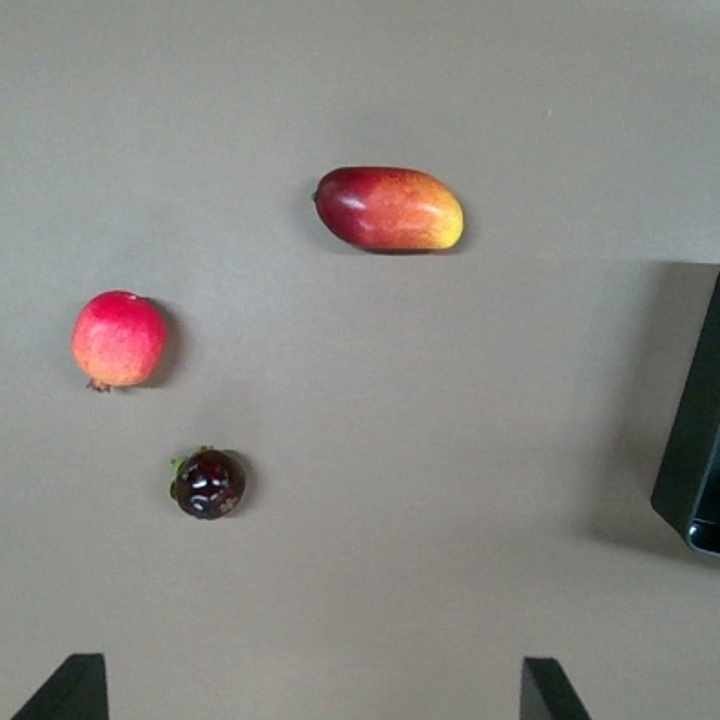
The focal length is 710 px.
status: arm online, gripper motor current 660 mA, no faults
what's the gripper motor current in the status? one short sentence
The gripper motor current is 660 mA.
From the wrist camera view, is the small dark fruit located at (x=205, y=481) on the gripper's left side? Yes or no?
yes
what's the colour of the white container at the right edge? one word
Black
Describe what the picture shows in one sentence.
A red-yellow mango, a pinkish-red pomegranate and a dark glossy fruit with green leaves sit on a plain grey surface, with part of a black container at the right and two dark gripper fingers at the bottom.
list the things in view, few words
mango, pomegranate, dark purple fruit, black bin edge, gripper fingers
